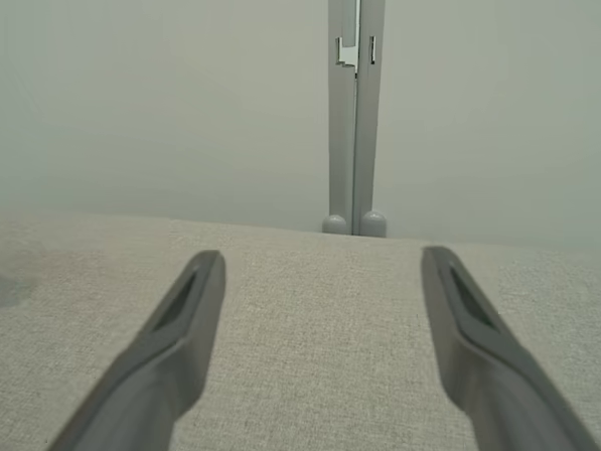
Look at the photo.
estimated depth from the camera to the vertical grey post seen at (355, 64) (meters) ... 0.653
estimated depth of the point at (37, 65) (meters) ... 0.746
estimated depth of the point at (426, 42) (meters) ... 0.628
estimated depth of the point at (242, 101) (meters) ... 0.703
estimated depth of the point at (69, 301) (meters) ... 0.343
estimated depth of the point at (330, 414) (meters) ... 0.254
